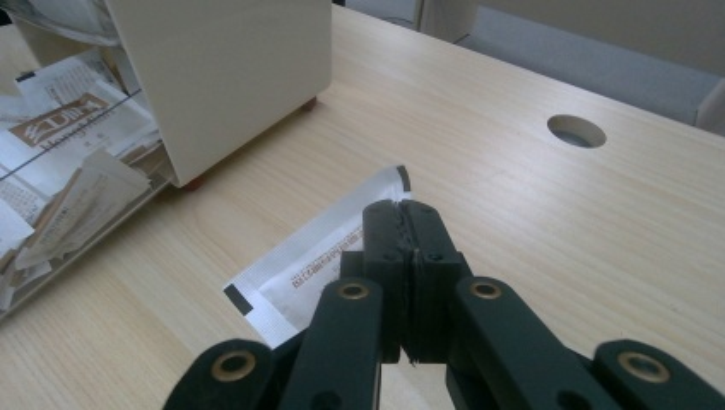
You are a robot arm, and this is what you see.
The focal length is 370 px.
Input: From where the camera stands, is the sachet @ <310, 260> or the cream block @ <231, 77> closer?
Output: The sachet
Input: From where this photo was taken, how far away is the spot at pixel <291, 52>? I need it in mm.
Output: 254 mm
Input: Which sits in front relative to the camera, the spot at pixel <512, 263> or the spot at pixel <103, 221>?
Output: The spot at pixel <103, 221>
